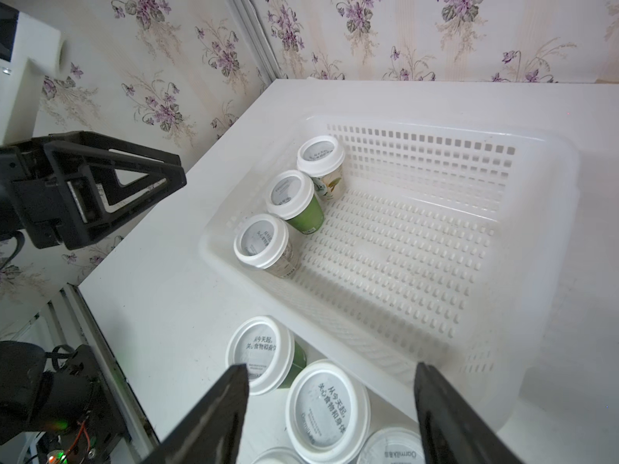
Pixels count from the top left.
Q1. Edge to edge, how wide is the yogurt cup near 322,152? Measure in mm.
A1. 66 mm.

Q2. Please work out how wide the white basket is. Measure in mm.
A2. 357 mm.

